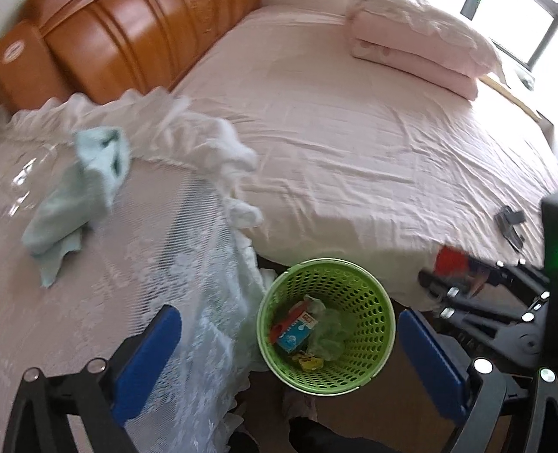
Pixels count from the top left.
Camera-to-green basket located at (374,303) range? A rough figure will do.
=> 21 in
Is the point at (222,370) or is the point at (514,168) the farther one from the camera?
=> The point at (514,168)
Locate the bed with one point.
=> (359,138)
